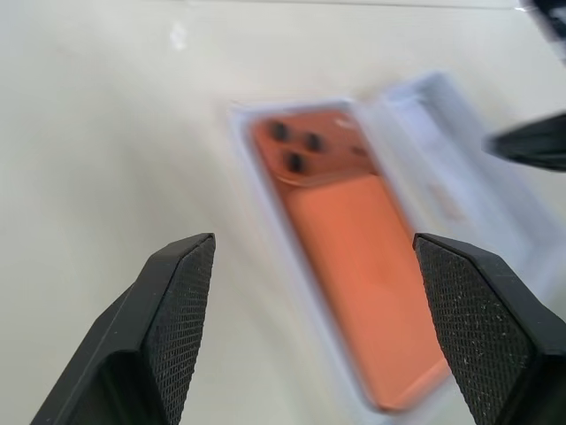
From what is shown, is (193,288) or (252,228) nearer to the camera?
(193,288)

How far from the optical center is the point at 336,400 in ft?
0.532

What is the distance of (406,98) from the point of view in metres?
0.287

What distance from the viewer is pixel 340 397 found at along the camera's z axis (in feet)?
0.537

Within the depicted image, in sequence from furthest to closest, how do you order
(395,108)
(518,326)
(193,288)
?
1. (395,108)
2. (193,288)
3. (518,326)

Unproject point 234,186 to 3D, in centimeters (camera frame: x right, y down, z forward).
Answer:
(-2.6, -1.5, 18.9)

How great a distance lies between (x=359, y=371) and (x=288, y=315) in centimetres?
4.5

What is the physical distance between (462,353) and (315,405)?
101 mm

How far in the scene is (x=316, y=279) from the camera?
18.3cm

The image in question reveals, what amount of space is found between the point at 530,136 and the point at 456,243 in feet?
0.515

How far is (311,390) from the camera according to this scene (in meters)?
0.160

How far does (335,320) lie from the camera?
0.580 feet

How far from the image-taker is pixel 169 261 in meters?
0.077

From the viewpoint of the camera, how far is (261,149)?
20.2 cm

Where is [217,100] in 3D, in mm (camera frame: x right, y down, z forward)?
(-39, -69, 209)

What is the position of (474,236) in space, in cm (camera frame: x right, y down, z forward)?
(13.7, 1.6, 24.9)

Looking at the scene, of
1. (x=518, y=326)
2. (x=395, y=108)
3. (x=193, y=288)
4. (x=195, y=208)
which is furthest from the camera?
(x=395, y=108)

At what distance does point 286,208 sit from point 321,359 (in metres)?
0.079

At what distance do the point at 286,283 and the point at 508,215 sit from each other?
20.6 cm

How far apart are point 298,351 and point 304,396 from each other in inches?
0.75

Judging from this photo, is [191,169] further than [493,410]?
Yes

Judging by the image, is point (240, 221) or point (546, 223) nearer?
point (240, 221)

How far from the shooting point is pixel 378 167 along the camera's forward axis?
23.7 centimetres
